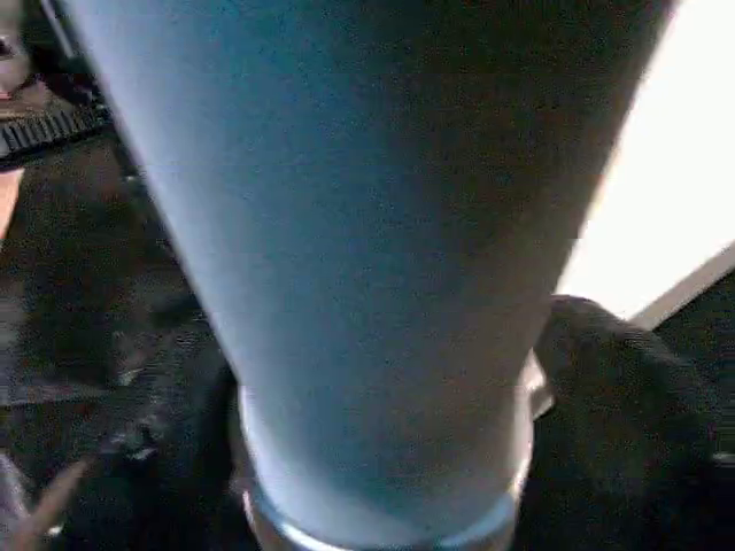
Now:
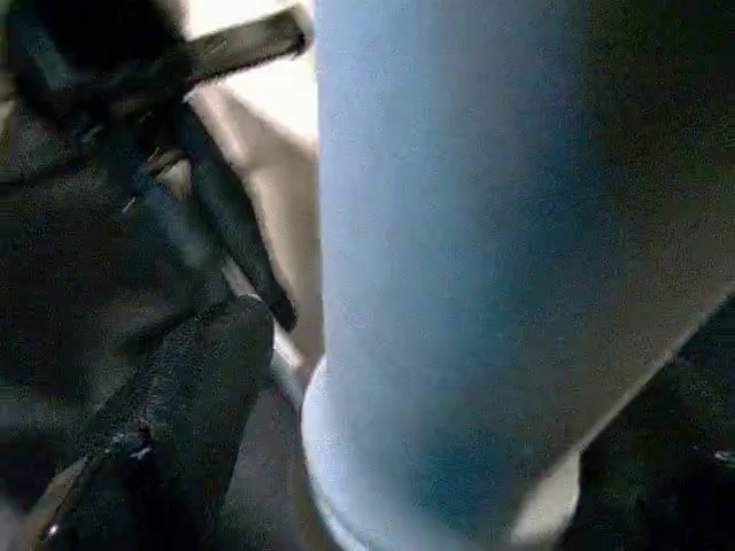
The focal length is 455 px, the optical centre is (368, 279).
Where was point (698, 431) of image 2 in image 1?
on the gripper
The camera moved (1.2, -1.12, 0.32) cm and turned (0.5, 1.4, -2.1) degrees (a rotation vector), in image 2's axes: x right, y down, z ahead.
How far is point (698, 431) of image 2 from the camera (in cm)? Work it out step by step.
Match in image 1: it moves with the camera, so can't triangulate
Estimated depth ≈ 6.1 cm
